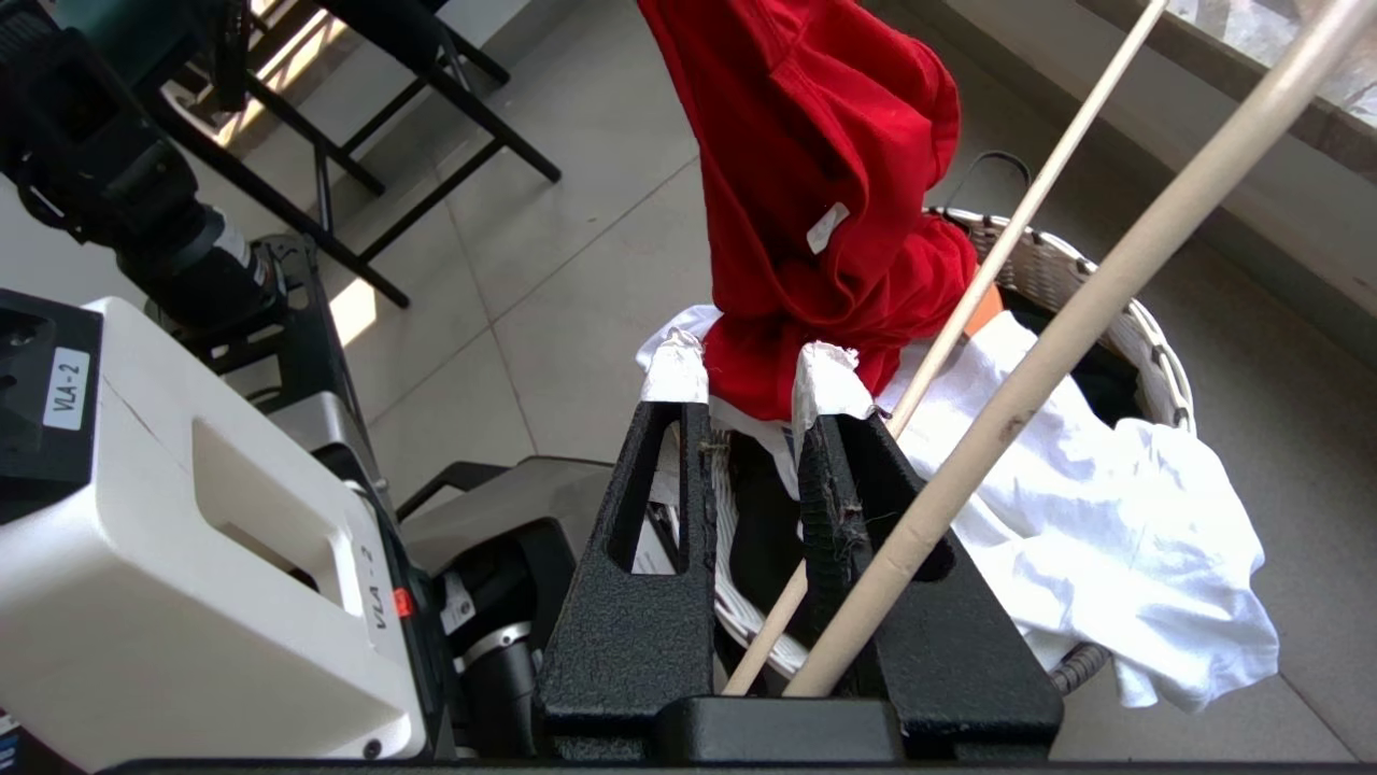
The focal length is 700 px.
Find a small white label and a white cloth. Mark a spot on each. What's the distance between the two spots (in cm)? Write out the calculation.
Small white label: pixel (820, 235), depth ≈ 41.0 cm
White cloth: pixel (1106, 536), depth ≈ 37.9 cm
Gap across the image ≈ 22.7 cm
Depth gap = 41.0 − 37.9 = 3.1 cm
Distance = √(gap across the image² + depth gap²) = √(22.7² + 3.1²) = 22.9 cm
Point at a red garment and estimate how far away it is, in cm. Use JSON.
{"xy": [814, 93], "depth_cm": 34.9}
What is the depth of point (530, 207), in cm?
133.5
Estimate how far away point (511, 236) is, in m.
1.33
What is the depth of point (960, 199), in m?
0.90
